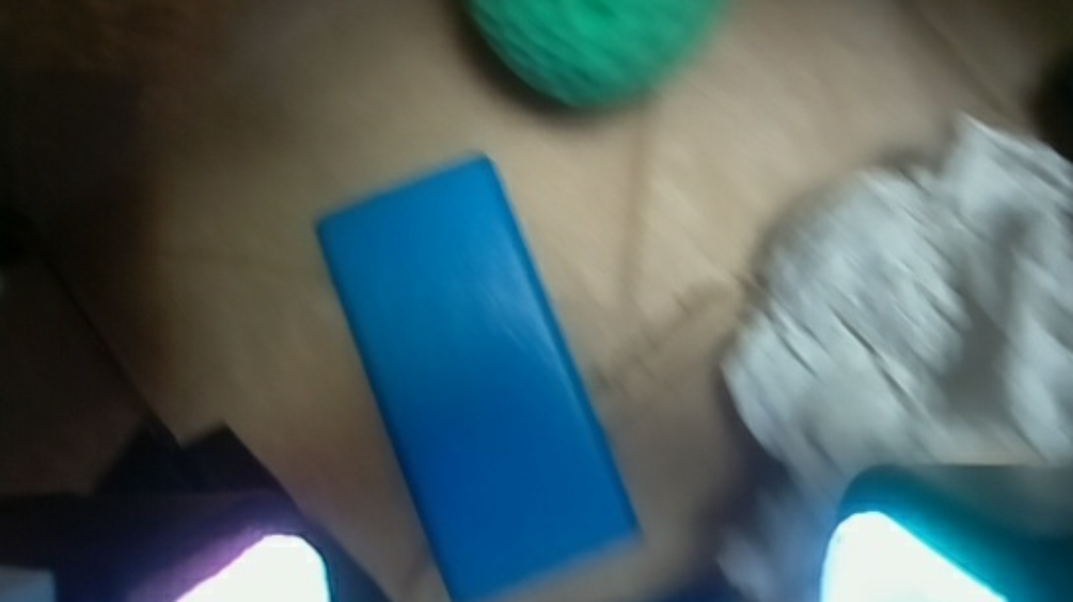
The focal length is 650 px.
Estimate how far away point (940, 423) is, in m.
0.092
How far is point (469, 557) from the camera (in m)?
0.091
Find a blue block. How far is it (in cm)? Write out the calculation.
Location: (516, 486)
Opposite edges: (402, 187), (548, 571)
Size in the image = sqrt((548 - 402)^2 + (571 - 187)^2) = 411 px
Real size ≈ 5.8 cm
Depth = focal length * real size / size in the image = 650 * 5.8 / 411 = 9.2 cm
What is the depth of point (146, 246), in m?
0.107
